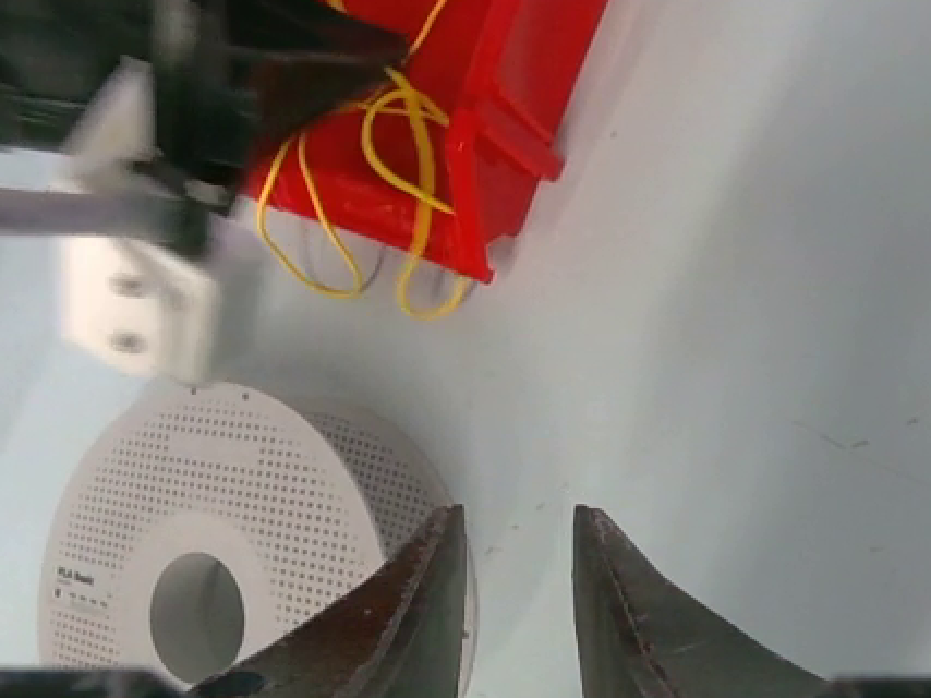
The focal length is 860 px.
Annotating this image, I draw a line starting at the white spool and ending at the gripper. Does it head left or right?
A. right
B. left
A. right
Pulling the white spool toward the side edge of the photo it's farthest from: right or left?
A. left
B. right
B. right
